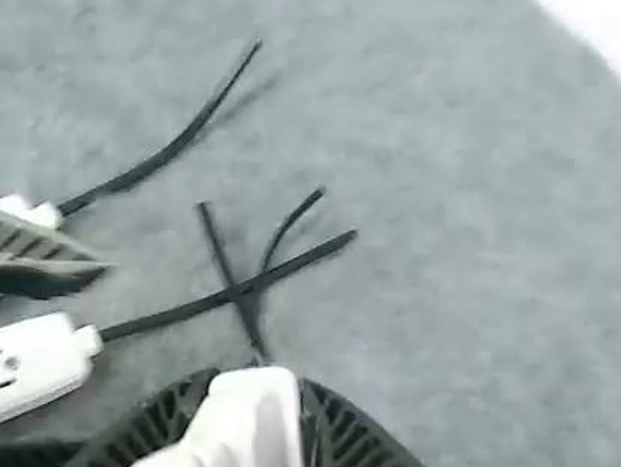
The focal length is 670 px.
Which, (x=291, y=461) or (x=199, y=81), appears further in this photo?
(x=199, y=81)

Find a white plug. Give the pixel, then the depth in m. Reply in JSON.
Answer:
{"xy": [244, 443], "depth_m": 0.092}

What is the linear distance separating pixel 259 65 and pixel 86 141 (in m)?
0.101

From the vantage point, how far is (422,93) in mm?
384

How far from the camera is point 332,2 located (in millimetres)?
396

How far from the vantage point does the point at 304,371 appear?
0.289 metres

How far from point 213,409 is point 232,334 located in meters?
0.194

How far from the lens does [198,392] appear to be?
0.105m

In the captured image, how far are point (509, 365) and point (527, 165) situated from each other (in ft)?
0.397

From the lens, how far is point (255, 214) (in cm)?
31.8

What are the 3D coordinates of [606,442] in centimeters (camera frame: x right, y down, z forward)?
(14.0, 9.9, 31.6)

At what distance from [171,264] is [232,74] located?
11.3cm

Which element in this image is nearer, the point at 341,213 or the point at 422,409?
the point at 422,409

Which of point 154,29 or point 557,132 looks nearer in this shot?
point 154,29

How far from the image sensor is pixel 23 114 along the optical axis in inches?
12.14

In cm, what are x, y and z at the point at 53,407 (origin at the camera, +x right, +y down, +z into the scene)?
(-9.9, 6.7, 25.5)

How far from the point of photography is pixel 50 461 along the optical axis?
0.409 feet

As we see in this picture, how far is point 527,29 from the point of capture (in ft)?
1.421
